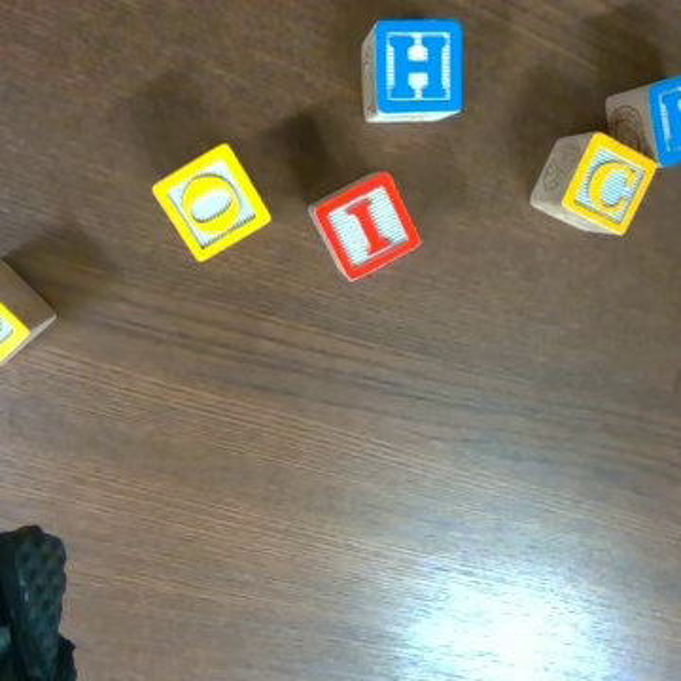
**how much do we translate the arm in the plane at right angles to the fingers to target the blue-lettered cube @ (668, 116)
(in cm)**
11.5cm to the right and 4.7cm up

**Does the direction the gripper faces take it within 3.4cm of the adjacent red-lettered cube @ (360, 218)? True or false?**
true

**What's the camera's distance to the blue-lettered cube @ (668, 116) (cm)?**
around 22.9cm

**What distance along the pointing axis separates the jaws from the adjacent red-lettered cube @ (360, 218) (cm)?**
around 14.5cm

